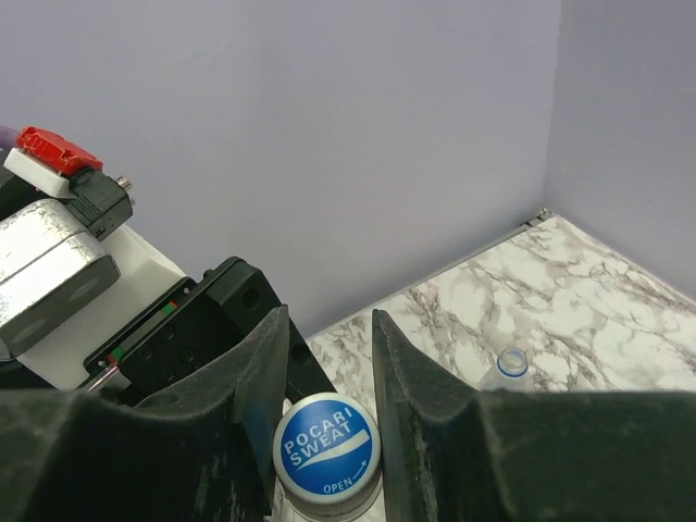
Point (164,247) lies at roughly 60.7 cm from the camera.
Point (261,356) and point (665,376) sit about 71.7 cm from each other.
Between point (261,356) and point (665,376), the one closer to the camera is point (261,356).
As the crow flies, point (164,247) to point (507,84) is 60.0 cm.
Relative to the camera, point (526,224) sits at a depth of 91.1 cm.
From where the picture was taken, point (501,298) is about 77.3 cm away.
The range from the camera to point (507,84) is 70.1 cm.
The actual distance between point (501,298) and point (483,32) is close to 43.9 cm.
